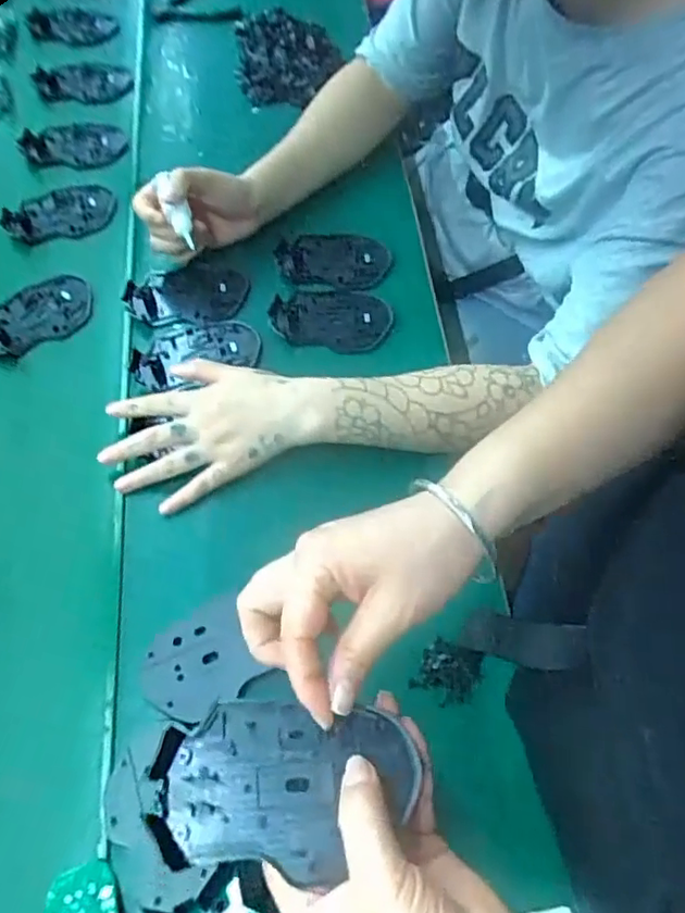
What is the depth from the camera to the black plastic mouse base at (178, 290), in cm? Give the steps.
Opposite edges: (122, 299), (250, 288)
Physical size across the line of sight ≈ 12.6 cm
Size in the image = √((250 − 122)² + (299 − 288)²) = 128 px
Focal length ≈ 650 px
Distance from the camera = focal length × physical size / size in the image = 650 × 12.6 / 128 = 64.0 cm
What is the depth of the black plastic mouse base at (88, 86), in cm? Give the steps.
Opposite edges: (31, 81), (133, 85)
Physical size across the line of sight ≈ 12.6 cm
Size in the image = √((133 − 31)² + (85 − 81)²) = 102 px
Distance from the camera = focal length × physical size / size in the image = 650 × 12.6 / 102 = 80.3 cm
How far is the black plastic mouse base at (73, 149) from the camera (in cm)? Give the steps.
Opposite edges: (19, 149), (129, 144)
Physical size across the line of sight ≈ 12.7 cm
Size in the image = √((129 − 19)² + (149 − 144)²) = 110 px
Distance from the camera = focal length × physical size / size in the image = 650 × 12.7 / 110 = 75.0 cm
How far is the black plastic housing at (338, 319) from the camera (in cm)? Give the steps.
Opposite edges: (268, 312), (394, 322)
Physical size across the line of sight ≈ 12.3 cm
Size in the image = √((394 − 268)² + (322 − 312)²) = 126 px
Distance from the camera = focal length × physical size / size in the image = 650 × 12.3 / 126 = 63.5 cm
